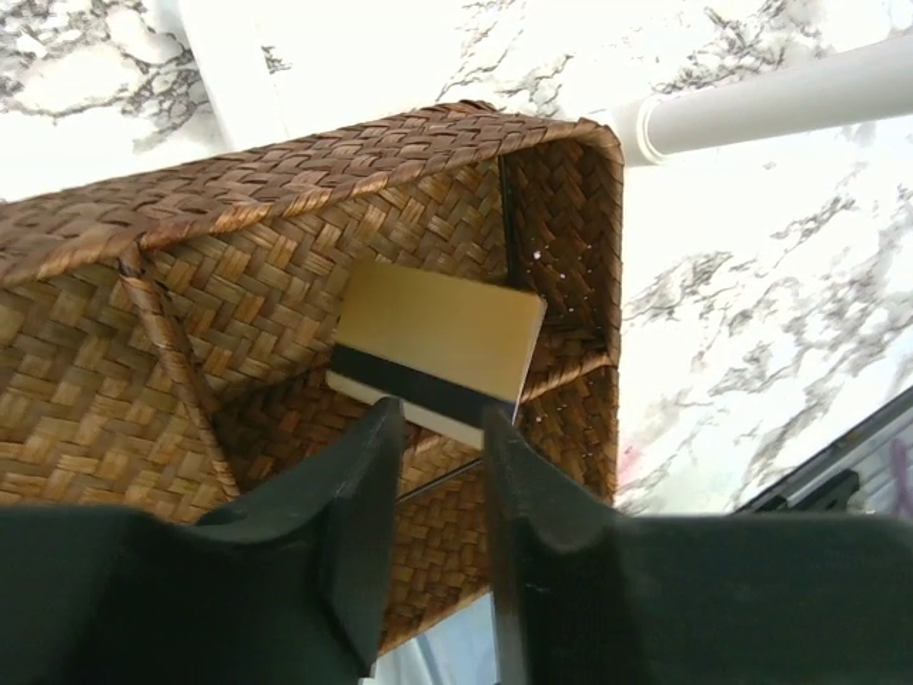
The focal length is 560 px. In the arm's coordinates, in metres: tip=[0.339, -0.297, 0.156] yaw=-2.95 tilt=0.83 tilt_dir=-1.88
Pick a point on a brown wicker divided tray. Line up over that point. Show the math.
Brown wicker divided tray: at (103, 421)
Where the gripper would land: (346, 364)
Gap right in the image ≈ -0.088 m
Gap up in the image ≈ -0.019 m
Image right, in the arm's axes = (cos(yaw), sin(yaw)) = (cos(-2.95), sin(-2.95)) = (-0.982, -0.190)
Image up, in the arm's axes = (-sin(yaw), cos(yaw)) = (0.190, -0.982)
Move = gap right * image right + gap up * image up = -0.088 * (-0.982, -0.190) + (-0.019) * (0.190, -0.982) = (0.083, 0.035) m
Goal = tip + move = (0.339, -0.297) + (0.083, 0.035) = (0.422, -0.262) m
Distance to move = sqrt(0.083^2 + 0.035^2) = 0.090 m
Lined up already (within 0.02 m)? 0.090 >= 0.02, so no
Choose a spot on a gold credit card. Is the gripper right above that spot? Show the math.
Gold credit card: at (435, 341)
Where the gripper would land: (346, 364)
Gap right in the image ≈ 0.024 m
Gap up in the image ≈ 0.013 m
Image right, in the arm's axes = (cos(yaw), sin(yaw)) = (cos(-2.95), sin(-2.95)) = (-0.982, -0.190)
Image up, in the arm's axes = (-sin(yaw), cos(yaw)) = (0.190, -0.982)
Move = gap right * image right + gap up * image up = 0.024 * (-0.982, -0.190) + 0.013 * (0.190, -0.982) = (-0.021, -0.017) m
Goal = tip + move = (0.339, -0.297) + (-0.021, -0.017) = (0.318, -0.314) m
Distance to move = sqrt((-0.021)^2 + (-0.017)^2) = 0.027 m
Lined up (within 0.02 m)? 0.027 >= 0.02, so no
